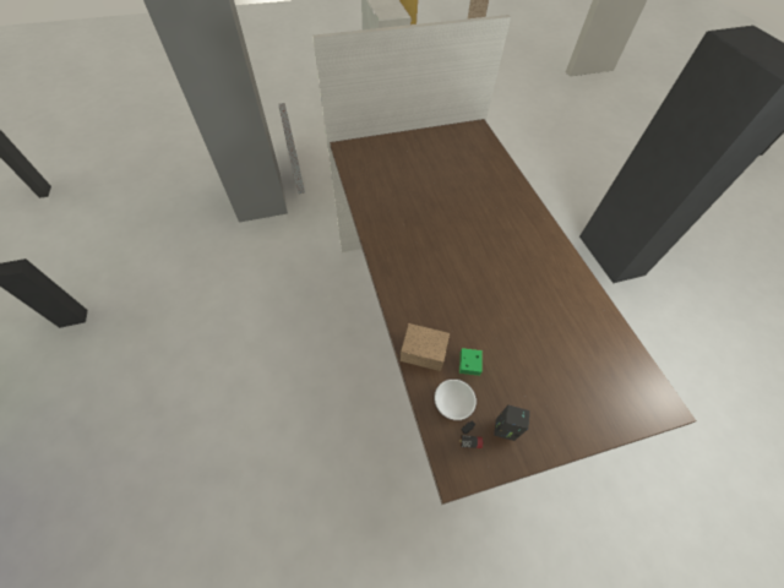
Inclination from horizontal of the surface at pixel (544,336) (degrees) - 0°
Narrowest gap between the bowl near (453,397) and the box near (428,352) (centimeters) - 3.8 cm
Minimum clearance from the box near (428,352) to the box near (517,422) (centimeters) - 18.1 cm
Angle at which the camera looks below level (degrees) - 56°
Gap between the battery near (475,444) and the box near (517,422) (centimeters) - 3.5 cm
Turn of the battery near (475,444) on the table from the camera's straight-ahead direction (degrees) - 88°
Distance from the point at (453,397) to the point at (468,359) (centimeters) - 10.8 cm
